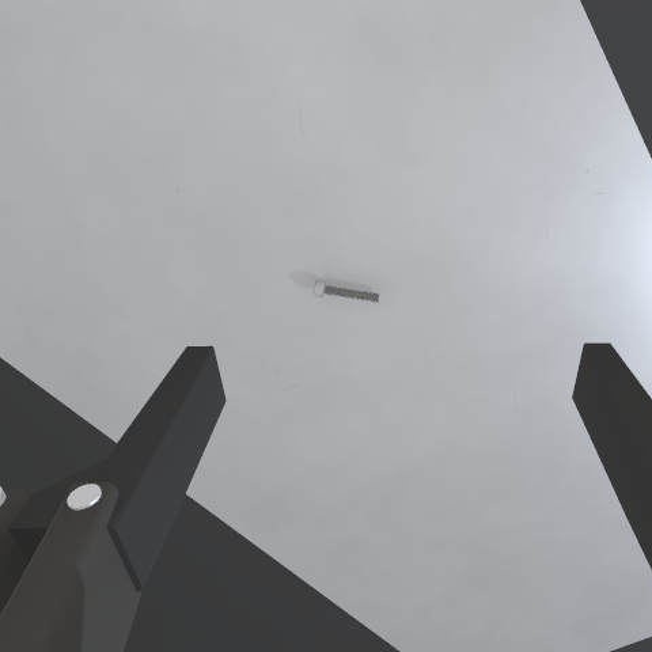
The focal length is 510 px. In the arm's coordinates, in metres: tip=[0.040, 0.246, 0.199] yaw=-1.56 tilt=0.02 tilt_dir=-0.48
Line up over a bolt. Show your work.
Bolt: pixel (351, 294)
Going straight down, the gripper lands at: (395, 217)
Error right in the picture ≈ -0.020 m
Error up in the picture ≈ -0.035 m
Picture right, in the arm's axes = (cos(yaw), sin(yaw)) = (cos(-1.56), sin(-1.56)) = (0.011, -1.000)
Picture up, in the arm's axes = (-sin(yaw), cos(yaw)) = (1.000, 0.011)
Move = error right × picture right + error up × picture up = -0.020 × (0.011, -1.000) + (-0.035) × (1.000, 0.011) = (-0.035, 0.020) m
Target = tip + move = (0.040, 0.246) + (-0.035, 0.020) = (0.005, 0.266) m
Distance to move = √((-0.035)² + 0.020²) = 0.040 m
Lined up before moving (within 0.02 m)? 0.040 ≥ 0.02, so no
